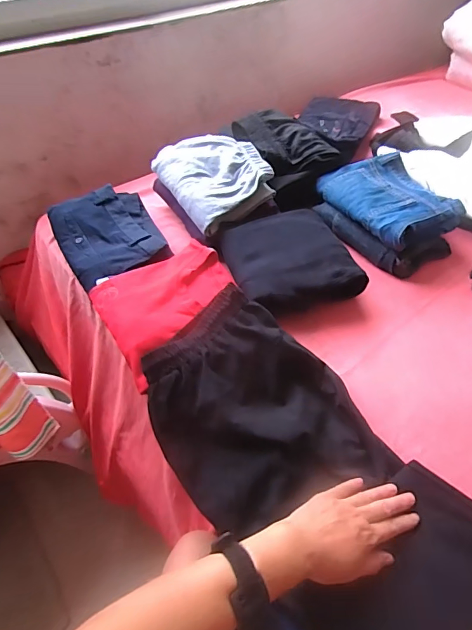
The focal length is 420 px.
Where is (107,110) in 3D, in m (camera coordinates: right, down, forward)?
(-0.317, -0.504, 1.030)

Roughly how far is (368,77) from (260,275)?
122.1cm

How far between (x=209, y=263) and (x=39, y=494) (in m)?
0.71

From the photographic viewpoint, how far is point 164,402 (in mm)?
559

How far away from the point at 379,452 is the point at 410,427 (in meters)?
0.07

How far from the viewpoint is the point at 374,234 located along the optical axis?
2.563 ft

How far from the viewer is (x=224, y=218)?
778mm

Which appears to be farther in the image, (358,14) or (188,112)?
(358,14)

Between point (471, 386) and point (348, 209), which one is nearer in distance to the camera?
point (471, 386)

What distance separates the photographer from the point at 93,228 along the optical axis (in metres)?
0.80

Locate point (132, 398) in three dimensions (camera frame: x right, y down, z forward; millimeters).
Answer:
(-184, 149, 745)

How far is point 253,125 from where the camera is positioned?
90.3 centimetres

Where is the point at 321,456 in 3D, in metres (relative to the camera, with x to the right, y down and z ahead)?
(0.111, 0.183, 0.540)

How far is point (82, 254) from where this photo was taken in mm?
769

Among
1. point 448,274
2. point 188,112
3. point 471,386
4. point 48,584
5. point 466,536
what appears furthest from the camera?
point 188,112

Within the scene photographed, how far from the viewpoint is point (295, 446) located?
0.53 meters

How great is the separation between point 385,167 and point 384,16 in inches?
35.16

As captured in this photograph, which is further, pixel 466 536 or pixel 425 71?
pixel 425 71

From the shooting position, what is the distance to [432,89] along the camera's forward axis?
4.372 ft

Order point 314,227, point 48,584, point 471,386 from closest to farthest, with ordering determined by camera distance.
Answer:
1. point 471,386
2. point 314,227
3. point 48,584

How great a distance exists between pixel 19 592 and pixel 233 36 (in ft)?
4.73

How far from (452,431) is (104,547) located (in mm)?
894

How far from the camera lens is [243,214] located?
796mm
